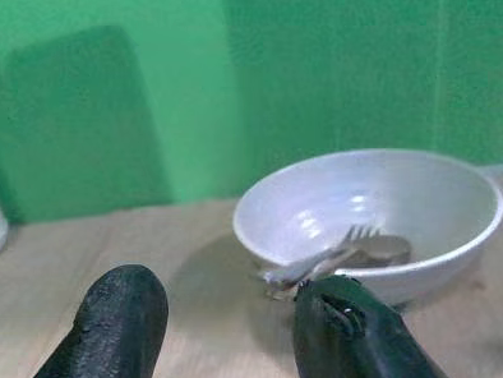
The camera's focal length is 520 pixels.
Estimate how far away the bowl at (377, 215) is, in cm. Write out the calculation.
True size: about 14.2 cm
Opposite edges: (263, 178), (480, 250)
Size in pixels = sqrt((480 - 263)^2 + (250 - 178)^2) = 229 px
Distance from the camera = focal length * true size / size in pixels = 520 * 14.2 / 229 = 32.2 cm
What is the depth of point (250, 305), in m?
0.340
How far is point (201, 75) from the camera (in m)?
0.420
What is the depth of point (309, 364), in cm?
9.0
